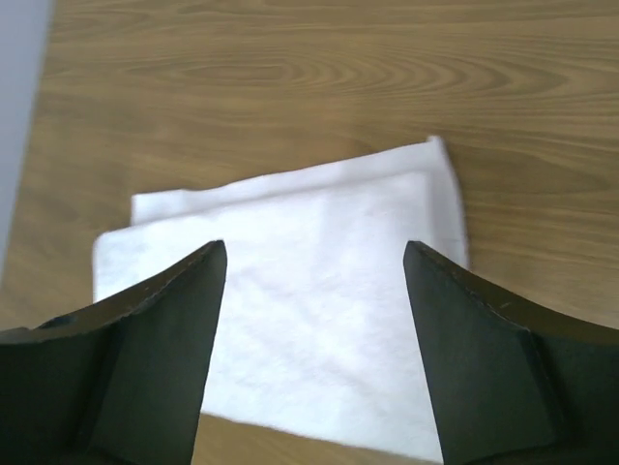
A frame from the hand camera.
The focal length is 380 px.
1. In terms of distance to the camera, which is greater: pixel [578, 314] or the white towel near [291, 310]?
white towel near [291, 310]
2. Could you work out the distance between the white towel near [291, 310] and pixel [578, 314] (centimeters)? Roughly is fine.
23
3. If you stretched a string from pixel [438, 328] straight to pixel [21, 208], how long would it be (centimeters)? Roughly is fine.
78
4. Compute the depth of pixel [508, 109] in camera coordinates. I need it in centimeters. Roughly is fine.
29
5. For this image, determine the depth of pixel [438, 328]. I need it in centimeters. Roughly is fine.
12
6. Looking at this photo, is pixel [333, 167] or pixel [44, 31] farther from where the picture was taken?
pixel [44, 31]
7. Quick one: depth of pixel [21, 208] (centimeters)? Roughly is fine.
66
